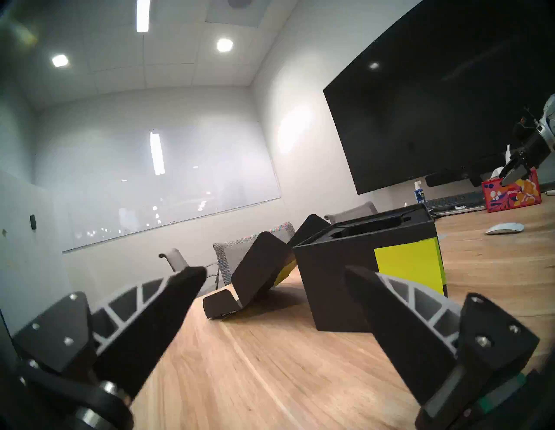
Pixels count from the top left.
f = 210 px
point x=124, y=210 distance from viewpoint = 2.2 m
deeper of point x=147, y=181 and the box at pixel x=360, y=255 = point x=147, y=181
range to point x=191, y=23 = 1.8 m
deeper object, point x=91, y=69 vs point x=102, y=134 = point x=102, y=134
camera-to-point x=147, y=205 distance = 2.3 m
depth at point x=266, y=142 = 3.0 m
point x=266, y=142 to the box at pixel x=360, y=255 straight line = 3.0 m
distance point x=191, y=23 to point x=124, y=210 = 2.1 m
